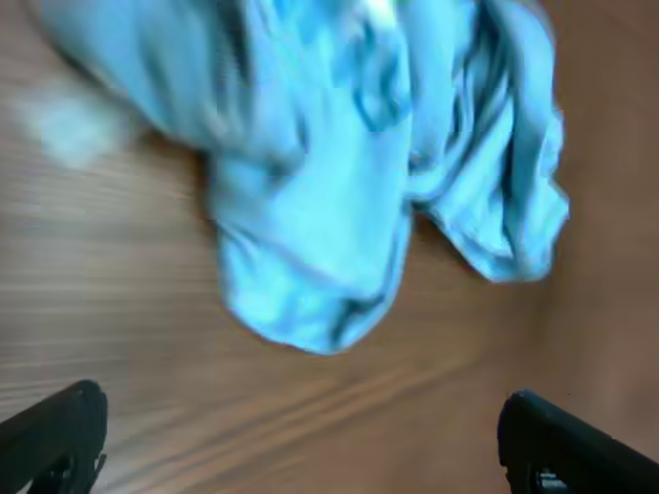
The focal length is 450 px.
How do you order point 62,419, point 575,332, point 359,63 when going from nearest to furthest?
point 62,419 → point 359,63 → point 575,332

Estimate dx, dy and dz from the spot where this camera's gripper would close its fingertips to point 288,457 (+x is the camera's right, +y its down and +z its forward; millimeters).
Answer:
(-18, 90, 166)

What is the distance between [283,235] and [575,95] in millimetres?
400

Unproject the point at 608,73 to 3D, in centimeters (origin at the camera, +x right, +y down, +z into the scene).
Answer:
(31.4, -19.6, 51.6)

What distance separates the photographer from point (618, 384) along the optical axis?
1.839ft

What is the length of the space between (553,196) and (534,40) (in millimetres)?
108

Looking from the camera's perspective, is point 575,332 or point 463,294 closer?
point 463,294

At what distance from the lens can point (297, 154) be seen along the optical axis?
0.718 feet

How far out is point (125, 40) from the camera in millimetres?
181

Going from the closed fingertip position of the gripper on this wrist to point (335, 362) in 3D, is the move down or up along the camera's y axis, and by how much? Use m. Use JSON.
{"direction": "down", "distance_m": 0.039}

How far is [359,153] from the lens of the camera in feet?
0.80

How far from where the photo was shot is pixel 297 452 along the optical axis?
10.39 inches

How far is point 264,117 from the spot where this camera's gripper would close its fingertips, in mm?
142

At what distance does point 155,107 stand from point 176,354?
117 millimetres

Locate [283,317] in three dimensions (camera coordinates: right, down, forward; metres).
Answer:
(-0.026, 0.039, 0.248)

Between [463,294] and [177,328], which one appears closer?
[177,328]

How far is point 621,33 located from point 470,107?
36.8 centimetres

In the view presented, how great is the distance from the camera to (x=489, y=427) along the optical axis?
38.9cm

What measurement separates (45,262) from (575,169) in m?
0.48

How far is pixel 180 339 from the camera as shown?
0.22m

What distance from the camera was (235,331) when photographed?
0.24 metres

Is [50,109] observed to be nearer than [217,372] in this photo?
Yes

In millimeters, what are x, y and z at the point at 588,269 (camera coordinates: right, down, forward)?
(280, 25, 497)

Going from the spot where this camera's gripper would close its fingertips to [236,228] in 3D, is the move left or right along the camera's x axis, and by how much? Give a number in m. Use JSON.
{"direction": "left", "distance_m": 0.040}

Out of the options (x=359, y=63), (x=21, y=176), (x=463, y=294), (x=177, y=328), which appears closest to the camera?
(x=21, y=176)

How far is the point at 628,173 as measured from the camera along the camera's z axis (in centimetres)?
55.8

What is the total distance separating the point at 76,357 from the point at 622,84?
0.62 metres
